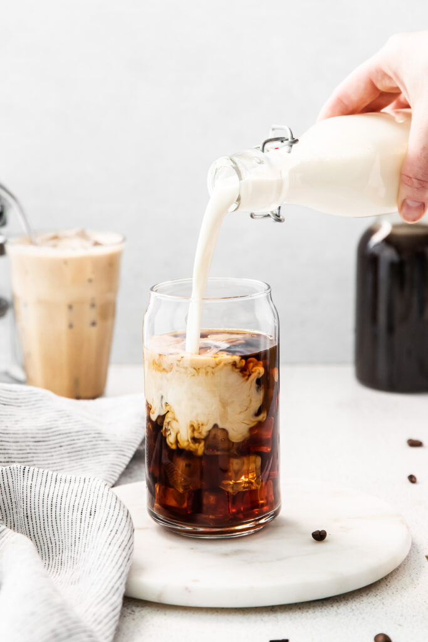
[request] If I drew a straight line from the spot at (331, 510) to the round marble slab seen at (269, 552), how long would it be?
[reply] 6.2 centimeters
[request] Would the glass milk bottle seen at (321, 167) be more than 100 centimeters from the camera in this shot?
[reply] no
[request] how far away is the ice cube seen at (242, 474) from the iced coffee glass seen at (213, 410)
[reply] 3.7 centimeters
[request] Could you check if the spot at (352, 535) is closer to the camera than 30 centimeters?
[reply] no
